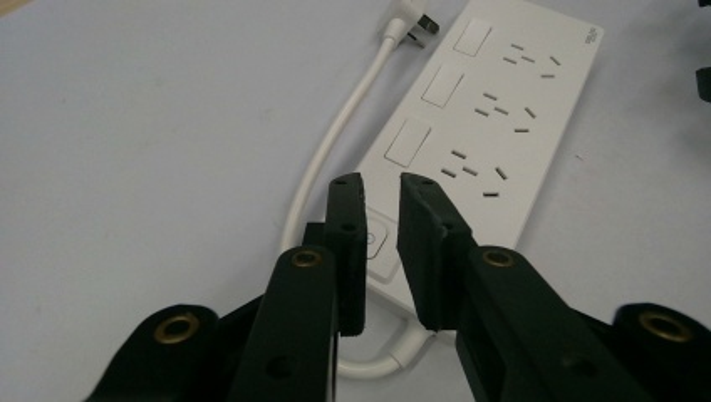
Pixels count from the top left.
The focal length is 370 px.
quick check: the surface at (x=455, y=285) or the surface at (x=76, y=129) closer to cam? surface at (x=455, y=285)
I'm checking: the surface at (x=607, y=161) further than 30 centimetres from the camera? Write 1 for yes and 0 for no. 0
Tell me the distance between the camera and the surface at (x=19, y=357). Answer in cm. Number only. 17.8
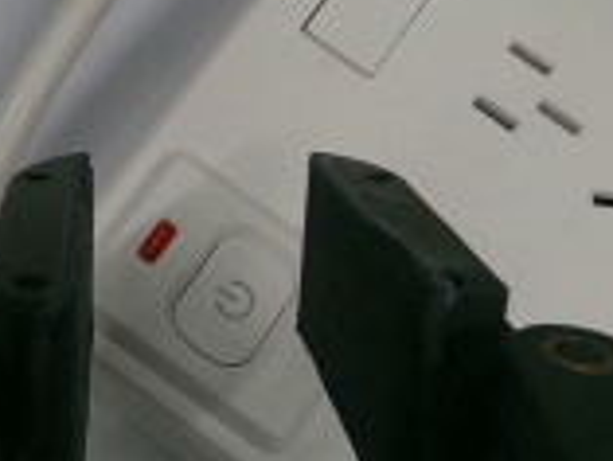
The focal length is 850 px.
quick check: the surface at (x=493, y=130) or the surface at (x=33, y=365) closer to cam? surface at (x=33, y=365)
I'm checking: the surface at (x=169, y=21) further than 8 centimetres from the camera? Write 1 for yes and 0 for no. 1
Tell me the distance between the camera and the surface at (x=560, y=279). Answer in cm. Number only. 14.0
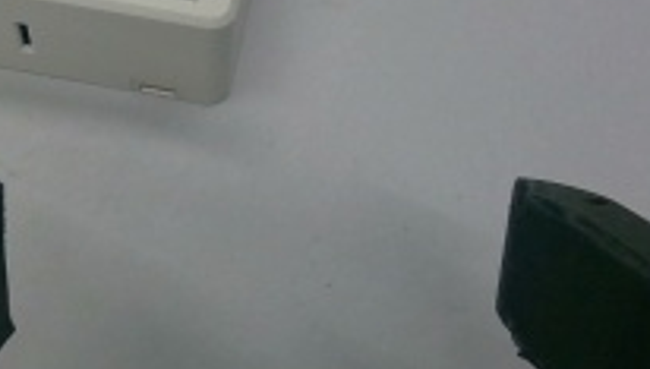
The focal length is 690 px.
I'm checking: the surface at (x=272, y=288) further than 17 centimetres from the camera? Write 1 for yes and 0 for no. 0
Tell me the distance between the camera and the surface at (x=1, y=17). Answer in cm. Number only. 12.7
